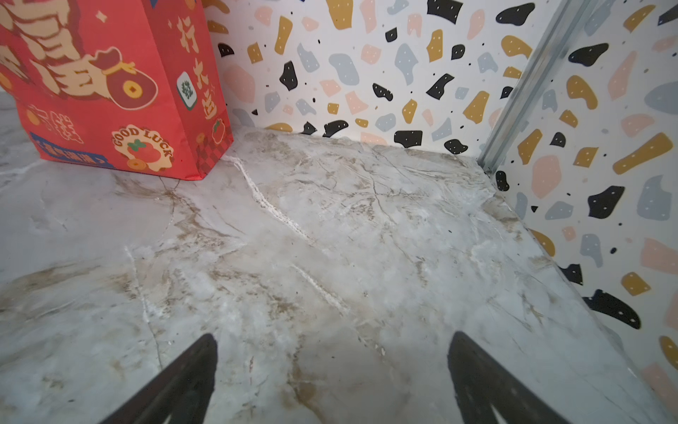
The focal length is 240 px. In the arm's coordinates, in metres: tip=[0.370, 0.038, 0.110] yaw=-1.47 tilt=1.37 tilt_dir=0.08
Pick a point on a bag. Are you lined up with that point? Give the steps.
Bag: pixel (109, 75)
Spot straight below the gripper: (316, 417)
Offset right in the picture ≈ -0.226 m
Offset up in the picture ≈ 0.224 m
Picture right, in the arm's axes = (cos(yaw), sin(yaw)) = (cos(-1.47), sin(-1.47)) = (0.101, -0.995)
Picture up, in the arm's axes = (-sin(yaw), cos(yaw)) = (0.995, 0.101)
Move = offset right · picture right + offset up · picture up = -0.226 · (0.101, -0.995) + 0.224 · (0.995, 0.101) = (0.200, 0.247) m
Goal = tip + move = (0.370, 0.038) + (0.200, 0.247) = (0.570, 0.285) m
Distance to move = √(0.200² + 0.247²) = 0.318 m
Lined up (within 0.02 m)? 0.318 ≥ 0.02, so no
